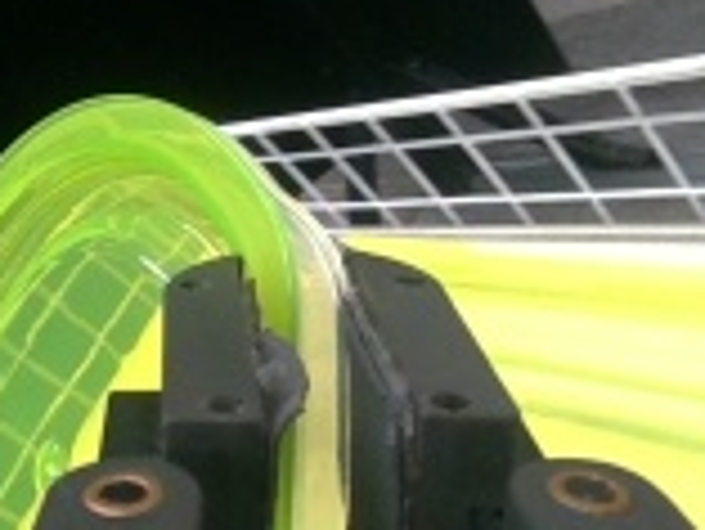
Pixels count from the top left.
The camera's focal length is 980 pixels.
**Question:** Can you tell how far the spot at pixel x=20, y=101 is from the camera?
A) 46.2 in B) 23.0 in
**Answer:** A)

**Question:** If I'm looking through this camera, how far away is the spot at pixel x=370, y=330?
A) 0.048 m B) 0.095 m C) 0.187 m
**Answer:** B)

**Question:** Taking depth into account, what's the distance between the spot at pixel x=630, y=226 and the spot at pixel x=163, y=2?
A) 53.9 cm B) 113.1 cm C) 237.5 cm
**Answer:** B)

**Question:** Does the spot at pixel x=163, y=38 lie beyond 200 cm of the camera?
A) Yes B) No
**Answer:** B)

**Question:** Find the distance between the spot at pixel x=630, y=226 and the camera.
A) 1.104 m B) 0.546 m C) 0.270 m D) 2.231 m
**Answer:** C)

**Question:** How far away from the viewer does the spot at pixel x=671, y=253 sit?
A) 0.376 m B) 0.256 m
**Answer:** B)

